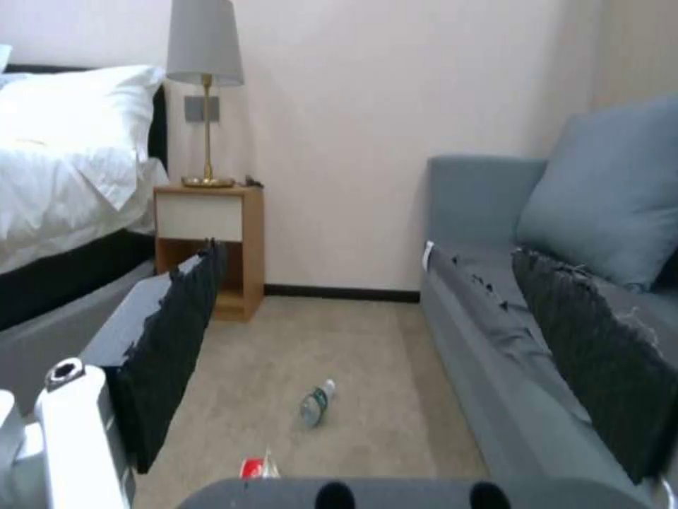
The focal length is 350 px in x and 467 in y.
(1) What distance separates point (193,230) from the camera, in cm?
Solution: Maybe 146.3 centimetres.
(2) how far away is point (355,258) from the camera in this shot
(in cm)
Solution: 180.2 centimetres from the camera.
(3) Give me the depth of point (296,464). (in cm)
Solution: Looks like 83.6 centimetres.
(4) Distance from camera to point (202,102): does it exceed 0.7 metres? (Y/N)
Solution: Y
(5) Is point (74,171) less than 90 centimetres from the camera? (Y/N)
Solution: N
